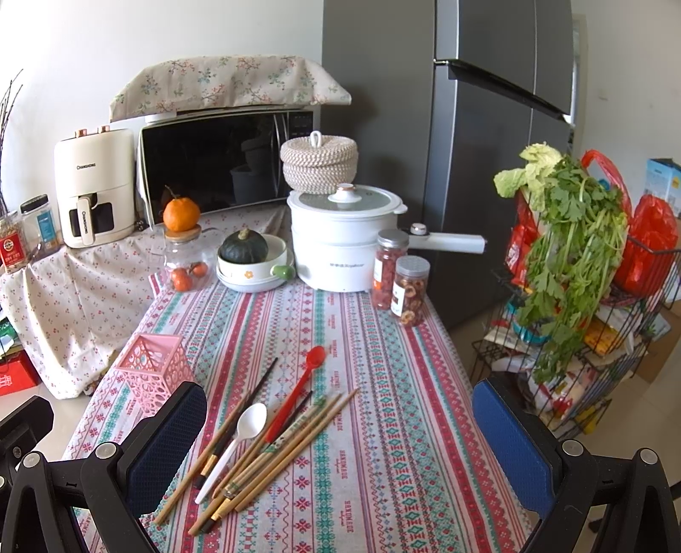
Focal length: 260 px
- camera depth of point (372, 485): 31.0cm
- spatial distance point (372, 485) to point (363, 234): 42.7cm
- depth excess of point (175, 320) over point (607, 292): 25.9cm
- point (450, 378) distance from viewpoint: 45.7cm
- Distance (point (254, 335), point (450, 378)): 34.0cm
